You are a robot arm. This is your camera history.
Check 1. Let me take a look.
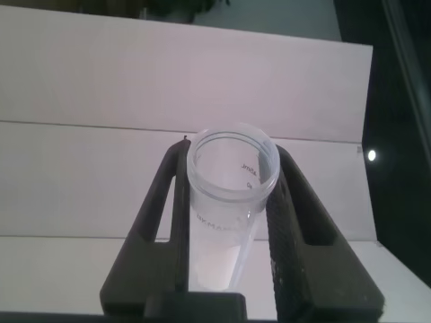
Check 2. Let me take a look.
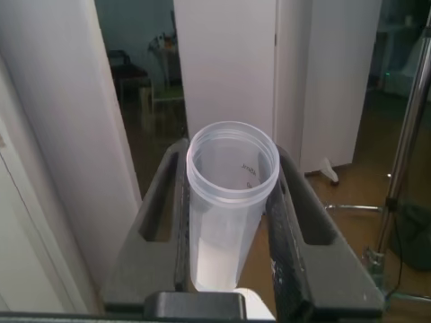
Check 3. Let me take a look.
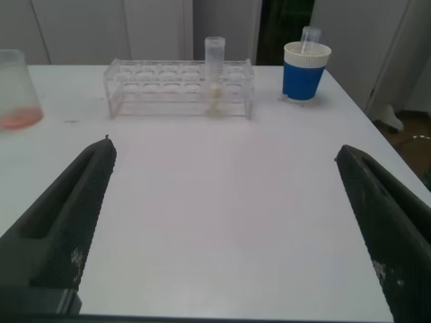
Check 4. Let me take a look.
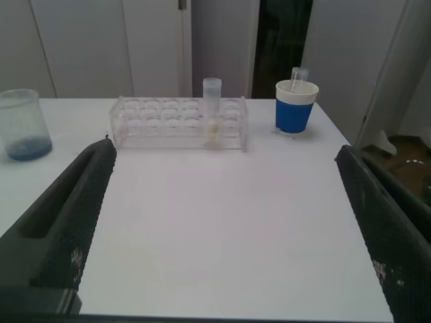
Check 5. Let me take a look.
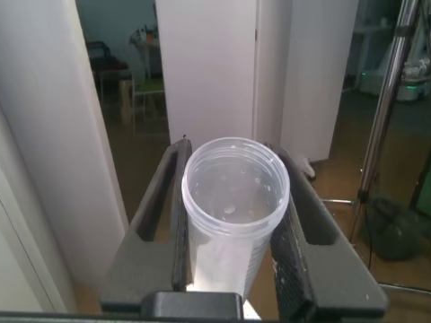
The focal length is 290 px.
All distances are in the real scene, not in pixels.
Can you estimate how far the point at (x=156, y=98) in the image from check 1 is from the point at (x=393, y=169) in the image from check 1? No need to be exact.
about 10 feet
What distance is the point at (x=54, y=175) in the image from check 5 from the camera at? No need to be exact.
about 3 feet
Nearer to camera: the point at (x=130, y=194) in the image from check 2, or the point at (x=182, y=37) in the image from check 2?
the point at (x=130, y=194) in the image from check 2
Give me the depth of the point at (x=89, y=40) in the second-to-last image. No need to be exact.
about 4 feet
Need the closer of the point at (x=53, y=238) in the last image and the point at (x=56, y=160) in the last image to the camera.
the point at (x=56, y=160) in the last image
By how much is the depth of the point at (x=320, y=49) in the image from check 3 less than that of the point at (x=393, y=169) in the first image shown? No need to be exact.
9 feet
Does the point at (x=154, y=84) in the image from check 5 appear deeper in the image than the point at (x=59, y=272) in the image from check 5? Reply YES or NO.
YES
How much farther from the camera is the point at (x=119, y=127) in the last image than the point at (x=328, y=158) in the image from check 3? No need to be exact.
8 feet
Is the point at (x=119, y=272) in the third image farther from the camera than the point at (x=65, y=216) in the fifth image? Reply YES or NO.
NO
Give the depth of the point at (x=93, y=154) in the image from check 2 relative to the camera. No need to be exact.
about 3 feet
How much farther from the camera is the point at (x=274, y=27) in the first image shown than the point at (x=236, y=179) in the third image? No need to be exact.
11 feet
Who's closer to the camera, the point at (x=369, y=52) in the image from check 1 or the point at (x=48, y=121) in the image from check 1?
the point at (x=48, y=121) in the image from check 1
